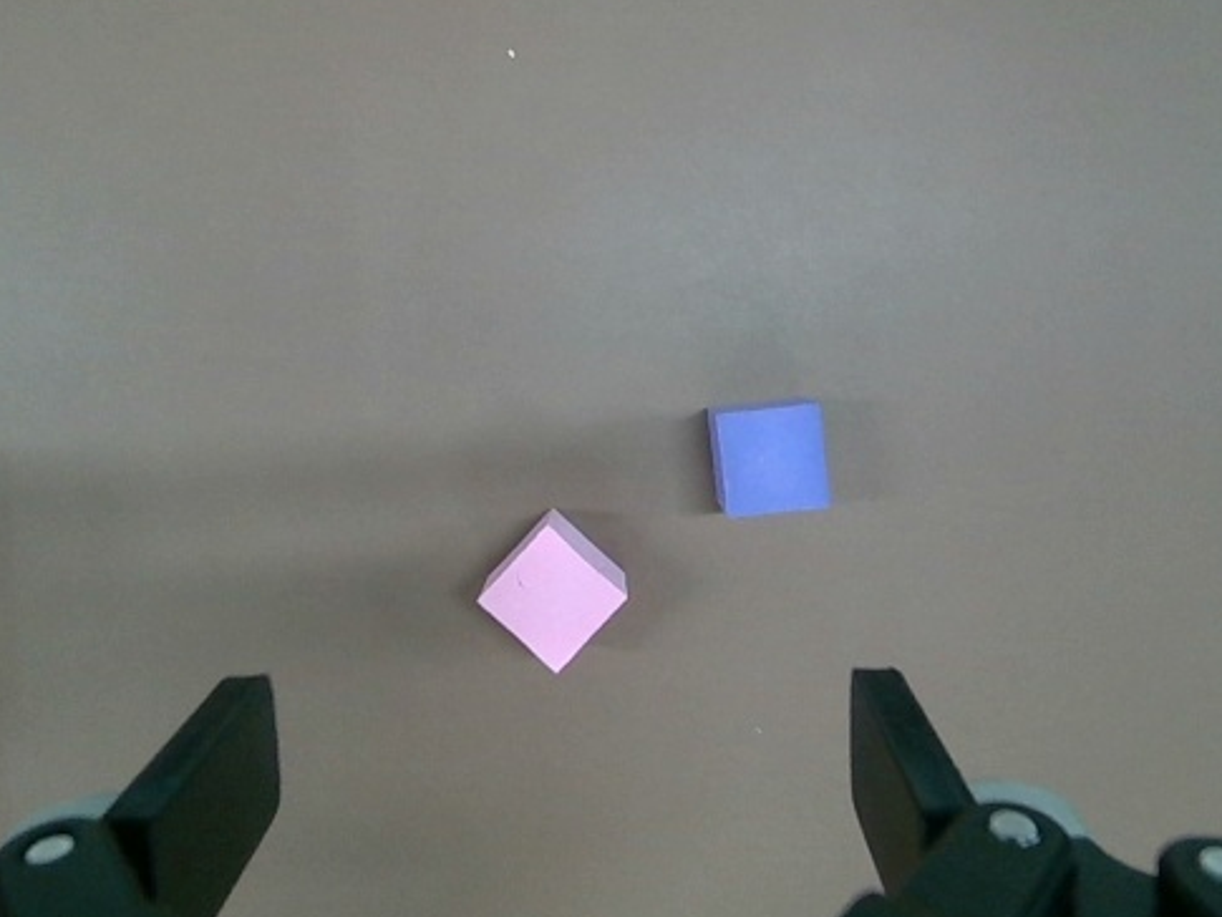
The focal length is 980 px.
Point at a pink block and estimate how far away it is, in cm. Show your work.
Pixel: (558, 588)
Edge pixels: (515, 633), (594, 548)
Size in pixels = √((594 − 515)² + (633 − 548)²) = 116 px
True size ≈ 6.5 cm
Depth = focal length × true size ÷ size in pixels = 980 × 6.5 ÷ 116 = 54.9 cm
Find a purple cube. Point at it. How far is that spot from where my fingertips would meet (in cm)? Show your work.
Where the fingertips would meet: pixel (564, 689), depth ≈ 16.4 cm
Purple cube: pixel (769, 467), depth ≈ 54.9 cm
Ahead = object depth − fingertip depth = 54.9 − 16.4 = 38.5 cm
Right of the fingertips ≈ 9.0 cm
Down from the fingertips ≈ 1.5 cm
Straight-line distance = √(ahead² + right² + down²) = √(38.5² + 9.0² + 1.5²) = 39.6 cm
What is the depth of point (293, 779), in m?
0.60
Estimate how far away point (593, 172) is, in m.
0.61
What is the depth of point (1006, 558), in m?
0.61
